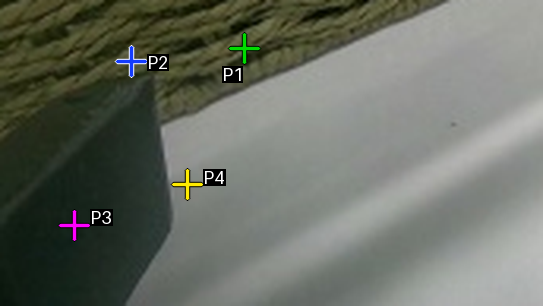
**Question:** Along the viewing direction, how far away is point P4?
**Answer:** 143 mm

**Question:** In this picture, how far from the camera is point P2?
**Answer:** 135 mm

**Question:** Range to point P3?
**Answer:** 77 mm

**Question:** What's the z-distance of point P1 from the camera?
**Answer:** 143 mm

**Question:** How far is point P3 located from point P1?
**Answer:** 73 mm

